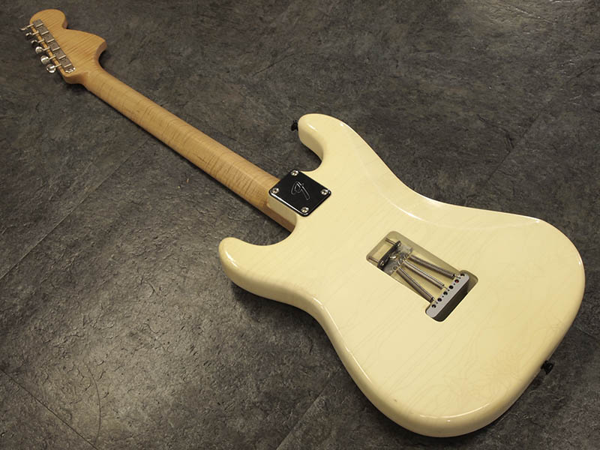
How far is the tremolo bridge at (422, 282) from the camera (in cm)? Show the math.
Edges: (384, 237), (460, 302)
True size ~ 12.0 cm
Apparent size = sqrt((460 - 384)**2 + (302 - 237)**2) = 100 px
Focal length ~ 870 px
Distance = focal length * true size / apparent size = 870 * 12.0 / 100 = 104.4 cm
